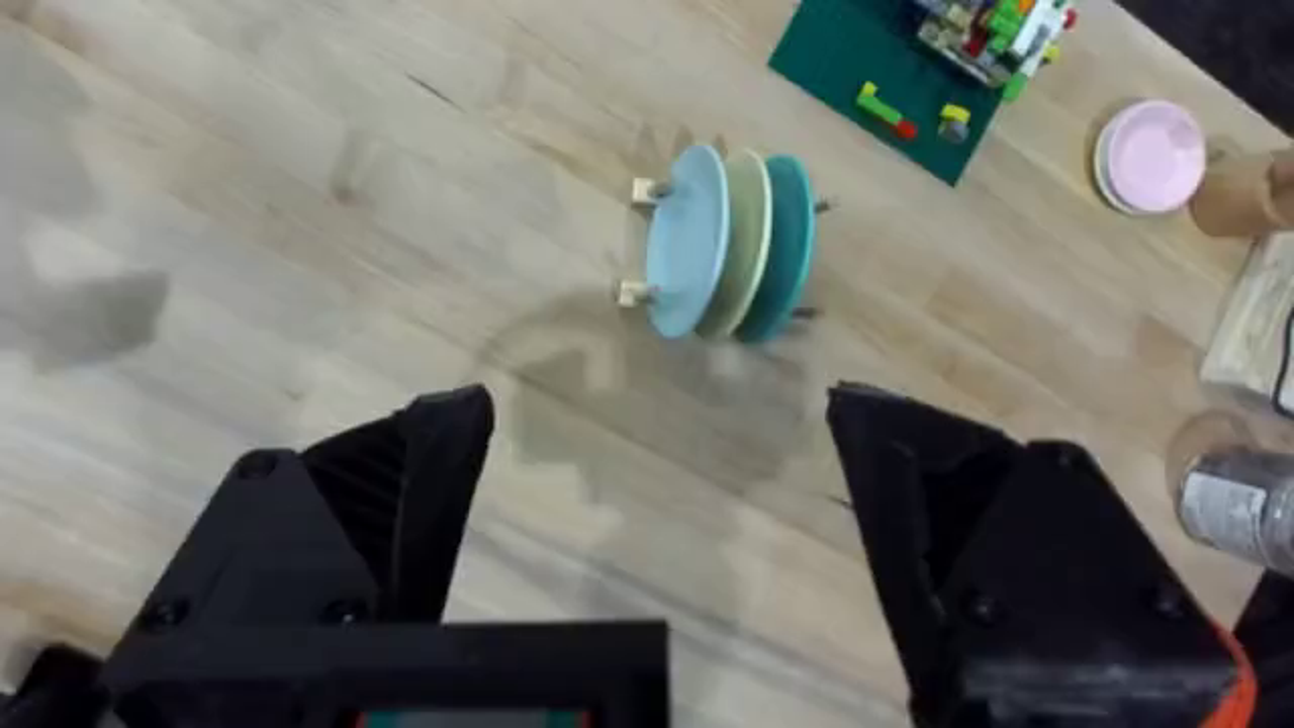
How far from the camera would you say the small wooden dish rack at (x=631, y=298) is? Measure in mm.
Maybe 479 mm.
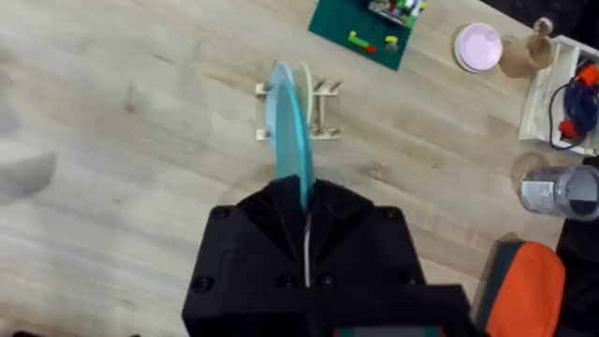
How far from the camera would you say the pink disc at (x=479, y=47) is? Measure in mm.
Maybe 583 mm.
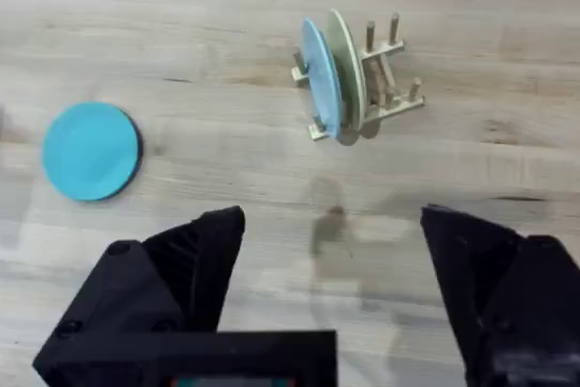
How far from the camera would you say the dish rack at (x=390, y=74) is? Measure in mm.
Maybe 433 mm.
